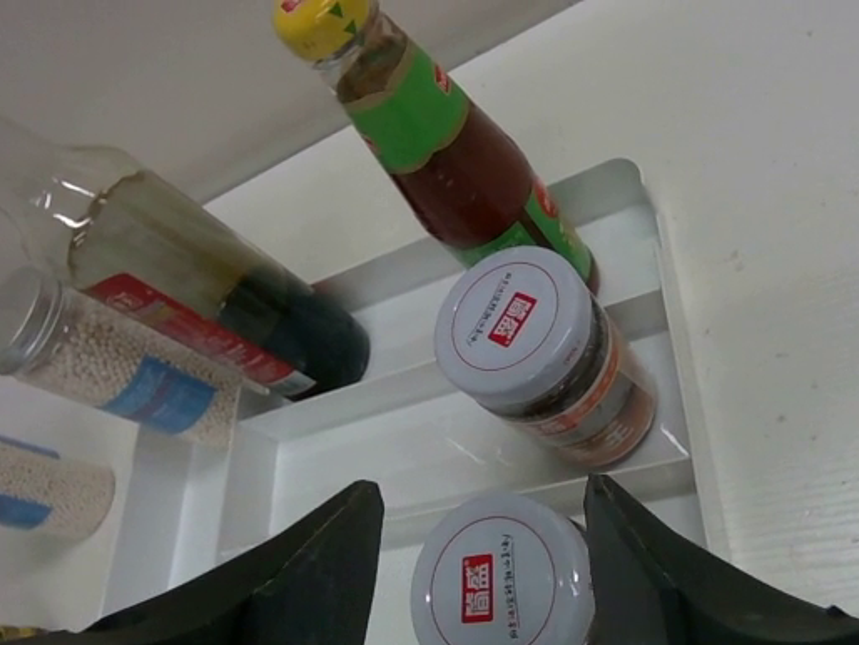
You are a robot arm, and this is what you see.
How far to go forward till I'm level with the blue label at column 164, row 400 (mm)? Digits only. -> 171
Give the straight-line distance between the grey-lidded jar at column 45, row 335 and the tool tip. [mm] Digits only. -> 294
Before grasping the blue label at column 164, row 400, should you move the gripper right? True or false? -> false
